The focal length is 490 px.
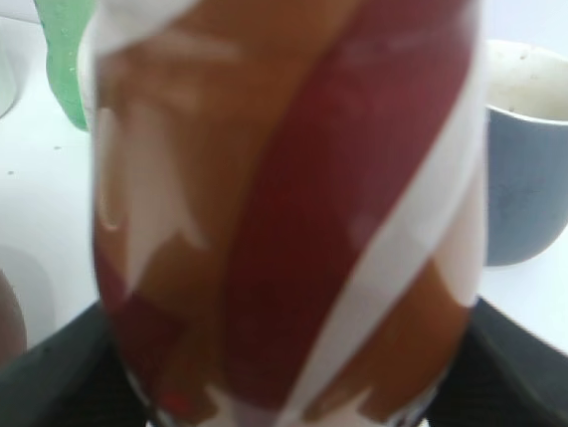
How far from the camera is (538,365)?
7.3 centimetres

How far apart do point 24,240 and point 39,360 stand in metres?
0.177

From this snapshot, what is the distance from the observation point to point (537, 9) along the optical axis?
294 mm

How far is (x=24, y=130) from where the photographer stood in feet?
0.971

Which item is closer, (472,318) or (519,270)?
(472,318)

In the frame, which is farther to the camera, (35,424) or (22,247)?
(22,247)

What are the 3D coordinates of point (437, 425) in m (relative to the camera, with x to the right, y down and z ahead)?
(0.031, 0.043, 0.100)

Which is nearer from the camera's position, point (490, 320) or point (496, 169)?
point (490, 320)

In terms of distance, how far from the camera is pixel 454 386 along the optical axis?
0.299 feet

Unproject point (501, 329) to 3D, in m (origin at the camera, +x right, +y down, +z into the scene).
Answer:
(0.037, 0.019, 0.083)

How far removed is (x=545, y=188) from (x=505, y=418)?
15.2 centimetres

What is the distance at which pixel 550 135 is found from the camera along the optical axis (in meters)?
0.185

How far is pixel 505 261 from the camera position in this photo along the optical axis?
23.0 centimetres

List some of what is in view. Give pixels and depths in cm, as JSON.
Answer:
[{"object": "blue-grey mug", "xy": [545, 151], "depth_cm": 18.9}]

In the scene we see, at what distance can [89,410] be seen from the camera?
77 millimetres

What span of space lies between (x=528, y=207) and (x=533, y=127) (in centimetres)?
3.8

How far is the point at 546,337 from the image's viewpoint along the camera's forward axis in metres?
0.211

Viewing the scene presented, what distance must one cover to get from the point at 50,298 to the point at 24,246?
3.7cm
